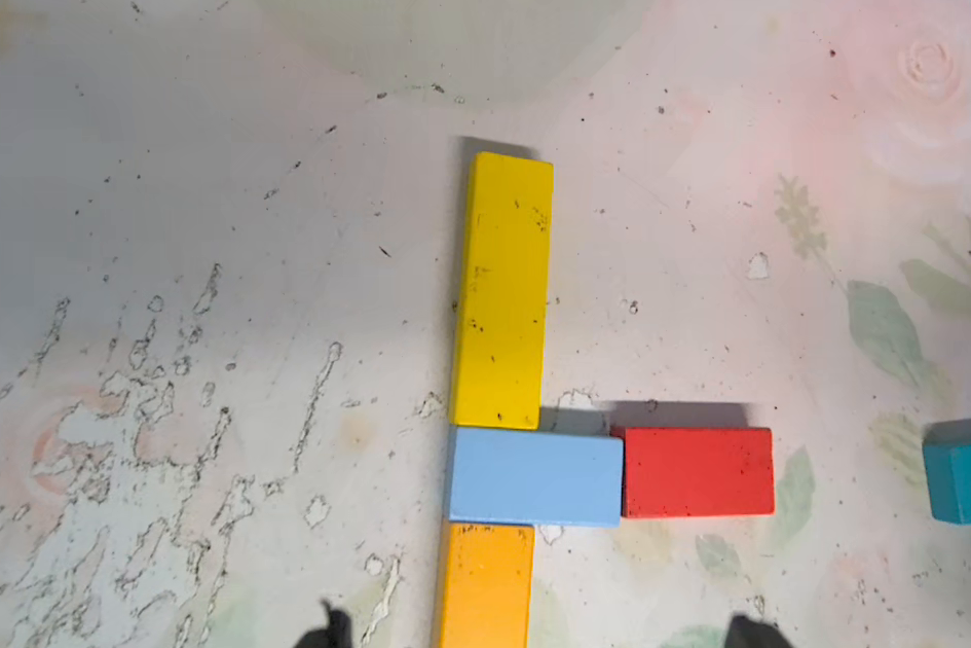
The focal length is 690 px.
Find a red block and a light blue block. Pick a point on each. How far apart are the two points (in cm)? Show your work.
Red block: at (694, 472), depth ≈ 24.9 cm
Light blue block: at (522, 476), depth ≈ 23.2 cm
Gap in the image plane ≈ 6.1 cm
Depth gap = 24.9 - 23.2 = 1.7 cm
Total distance = √(gap in the image plane² + depth gap²) = √(6.1² + 1.7²) = 6.3 cm
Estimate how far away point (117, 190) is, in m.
0.226
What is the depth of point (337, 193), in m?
0.245
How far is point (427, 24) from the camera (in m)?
0.264
